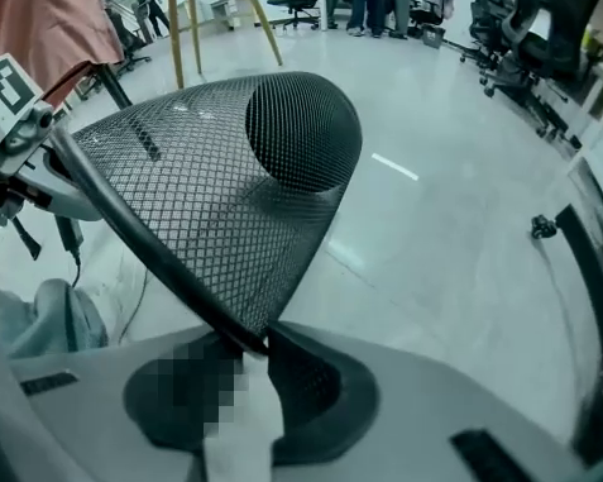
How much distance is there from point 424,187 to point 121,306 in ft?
1.994

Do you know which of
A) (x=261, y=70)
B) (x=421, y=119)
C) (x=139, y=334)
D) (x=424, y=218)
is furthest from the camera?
(x=261, y=70)

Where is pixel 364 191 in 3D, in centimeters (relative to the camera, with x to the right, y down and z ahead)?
(11.9, -8.9, 35.0)

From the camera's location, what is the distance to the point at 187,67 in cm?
90.6

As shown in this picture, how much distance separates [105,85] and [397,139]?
738 mm

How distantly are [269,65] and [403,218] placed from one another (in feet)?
3.279

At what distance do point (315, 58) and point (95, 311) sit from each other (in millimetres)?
1354

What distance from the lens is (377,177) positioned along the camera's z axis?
1.205 feet

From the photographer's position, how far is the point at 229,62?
841mm

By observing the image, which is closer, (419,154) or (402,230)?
(402,230)

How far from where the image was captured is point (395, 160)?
396 millimetres

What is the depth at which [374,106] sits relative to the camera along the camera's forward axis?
1.689ft

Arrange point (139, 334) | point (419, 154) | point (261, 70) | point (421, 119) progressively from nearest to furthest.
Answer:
1. point (139, 334)
2. point (419, 154)
3. point (421, 119)
4. point (261, 70)

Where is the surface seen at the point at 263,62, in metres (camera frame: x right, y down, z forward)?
(-0.155, -0.961, 0.782)

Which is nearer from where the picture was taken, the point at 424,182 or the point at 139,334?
the point at 139,334

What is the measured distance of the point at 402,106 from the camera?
1.732ft

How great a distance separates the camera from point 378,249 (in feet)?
0.977

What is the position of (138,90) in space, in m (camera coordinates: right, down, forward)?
(-1.090, -1.080, 0.802)

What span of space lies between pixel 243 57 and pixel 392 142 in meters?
1.188

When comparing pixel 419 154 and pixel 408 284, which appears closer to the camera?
pixel 408 284

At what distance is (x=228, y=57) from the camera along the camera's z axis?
3.036ft

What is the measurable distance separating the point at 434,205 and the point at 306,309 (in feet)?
1.004

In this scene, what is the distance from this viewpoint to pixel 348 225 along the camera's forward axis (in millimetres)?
315
